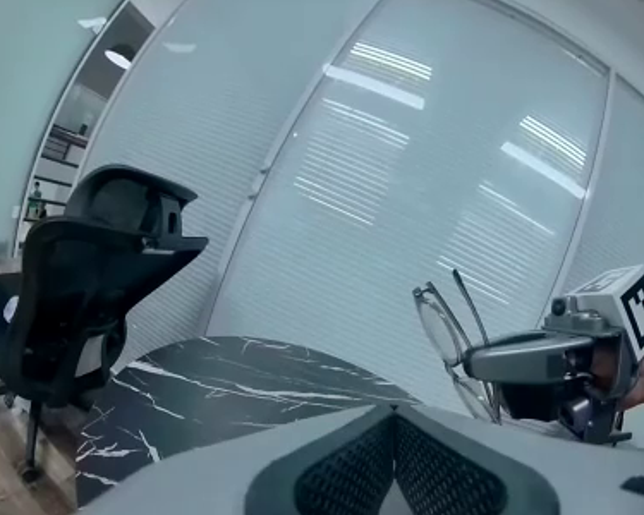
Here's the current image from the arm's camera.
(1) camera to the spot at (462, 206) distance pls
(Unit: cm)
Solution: Estimated at 75.7 cm.
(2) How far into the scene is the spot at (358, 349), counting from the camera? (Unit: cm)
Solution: 80.6 cm.
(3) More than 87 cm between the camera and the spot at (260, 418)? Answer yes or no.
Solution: no
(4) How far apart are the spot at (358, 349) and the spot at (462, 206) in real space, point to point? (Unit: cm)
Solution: Approximately 58.7 cm.
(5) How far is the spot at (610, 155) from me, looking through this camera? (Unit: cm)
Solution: Its depth is about 61.6 cm.
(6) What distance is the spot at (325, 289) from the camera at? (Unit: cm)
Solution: 84.4 cm.
